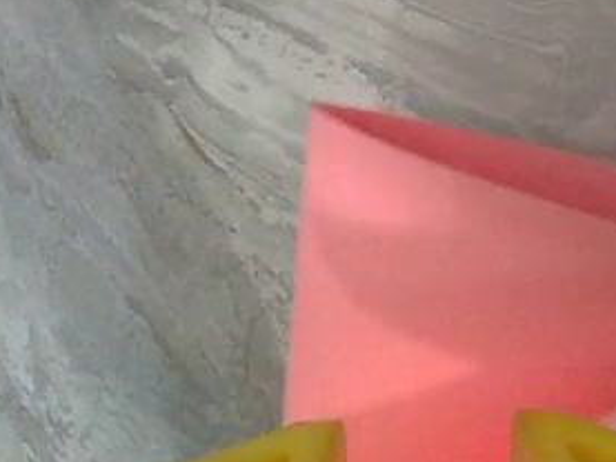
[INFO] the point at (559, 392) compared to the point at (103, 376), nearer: the point at (559, 392)
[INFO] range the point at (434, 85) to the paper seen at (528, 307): 0.049 m
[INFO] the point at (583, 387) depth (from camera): 0.127 m
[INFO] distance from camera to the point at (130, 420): 0.267 m
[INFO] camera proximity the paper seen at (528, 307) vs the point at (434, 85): the paper seen at (528, 307)
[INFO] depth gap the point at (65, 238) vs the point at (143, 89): 0.047 m
